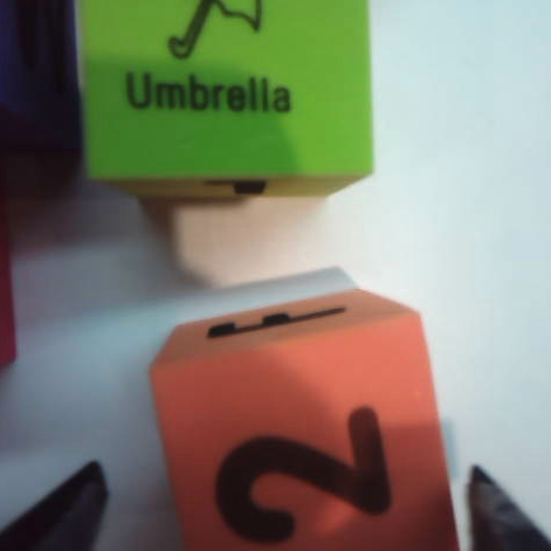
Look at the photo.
[request] If I nudge the purple cube located at (14, 74) away from the orange block located at (297, 407), which way does it travel in the photo, right or left?
[reply] left
[request] Which side of the orange block located at (297, 407), left or right in the image, would need padding to protect it from a sideways knock against the purple cube located at (14, 74)?
[reply] left
